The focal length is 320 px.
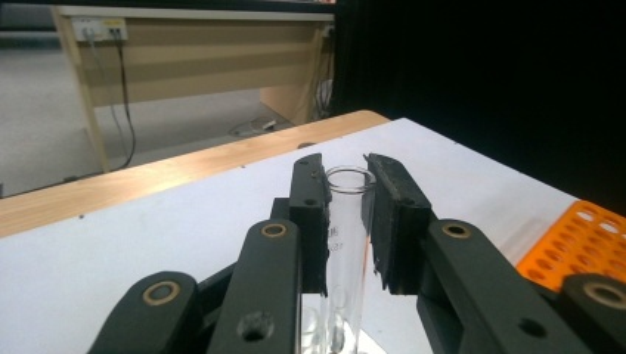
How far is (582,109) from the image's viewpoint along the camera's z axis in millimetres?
932

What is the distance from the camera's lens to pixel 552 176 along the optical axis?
1.027 m

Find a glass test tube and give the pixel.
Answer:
[344,221]

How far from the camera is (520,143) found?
3.564ft

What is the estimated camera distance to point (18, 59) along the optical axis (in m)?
2.678

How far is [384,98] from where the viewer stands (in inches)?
61.44

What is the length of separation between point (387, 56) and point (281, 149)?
1.110 m

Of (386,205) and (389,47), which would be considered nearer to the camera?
(386,205)

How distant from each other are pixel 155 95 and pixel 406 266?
1.605m

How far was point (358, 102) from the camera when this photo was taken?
1.570 metres

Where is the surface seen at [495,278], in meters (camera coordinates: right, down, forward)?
(0.033, 0.018, 0.057)

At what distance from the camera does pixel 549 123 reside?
3.294ft

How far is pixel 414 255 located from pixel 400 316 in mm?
239

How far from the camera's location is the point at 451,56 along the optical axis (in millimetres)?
1229

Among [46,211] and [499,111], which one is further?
[499,111]

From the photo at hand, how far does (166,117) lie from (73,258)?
1.914m

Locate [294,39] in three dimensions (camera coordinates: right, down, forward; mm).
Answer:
(-92, -752, 1749)

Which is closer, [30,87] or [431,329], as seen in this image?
[431,329]
